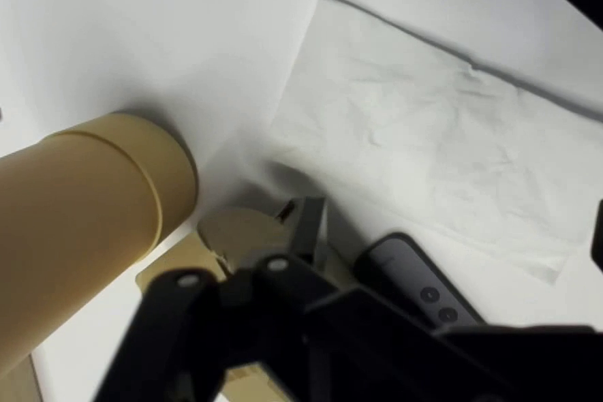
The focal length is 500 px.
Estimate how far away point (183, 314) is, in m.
0.097
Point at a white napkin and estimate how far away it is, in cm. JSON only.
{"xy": [403, 127], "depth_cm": 30.8}
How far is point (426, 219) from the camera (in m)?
0.326
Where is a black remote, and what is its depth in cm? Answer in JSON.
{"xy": [394, 268], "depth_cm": 33.6}
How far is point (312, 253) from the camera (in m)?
0.126
